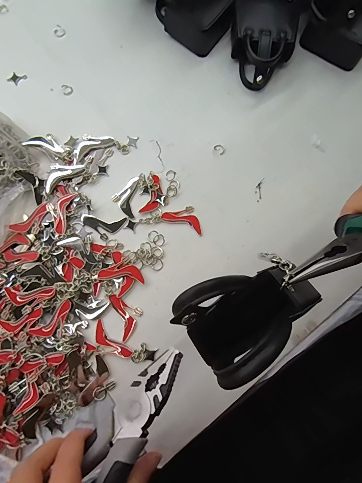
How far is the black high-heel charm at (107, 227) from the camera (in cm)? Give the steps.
Opposite edges: (80, 218), (127, 221)
Actual size ≈ 5.1 cm
Apparent size = √((127 − 80)² + (221 − 218)²) = 47 px
Focal length ≈ 270 px
Depth = focal length × actual size / apparent size = 270 × 5.1 / 47 = 29.3 cm
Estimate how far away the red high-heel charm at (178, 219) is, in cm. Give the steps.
Opposite edges: (160, 215), (202, 232)
Actual size ≈ 4.8 cm
Apparent size = √((202 − 160)² + (232 − 215)²) = 45 px
Depth = focal length × actual size / apparent size = 270 × 4.8 / 45 = 28.8 cm
